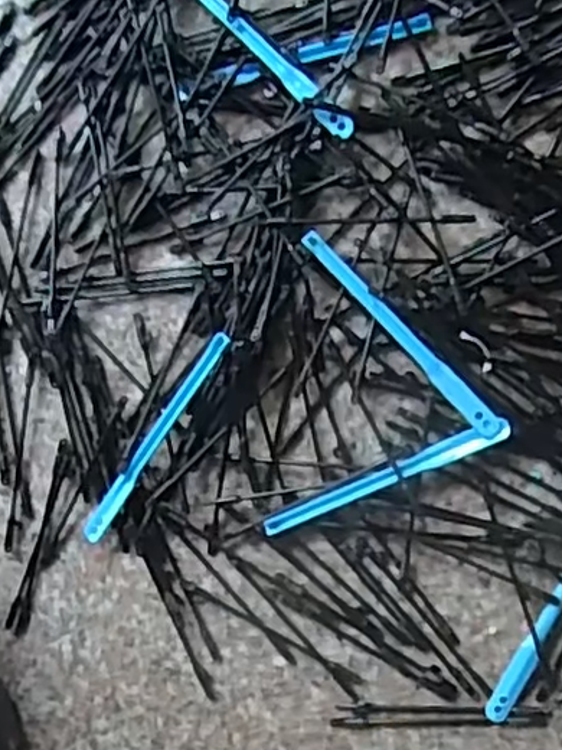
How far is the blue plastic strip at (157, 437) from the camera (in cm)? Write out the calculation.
Opposite edges: (224, 332), (86, 540)
Real span ≈ 14.0 cm
Apparent span = sqrt((224 - 86)^2 + (540 - 332)^2) = 250 px
Focal length ≈ 860 px
Depth = focal length * real span / apparent span = 860 * 14.0 / 250 = 48.2 cm
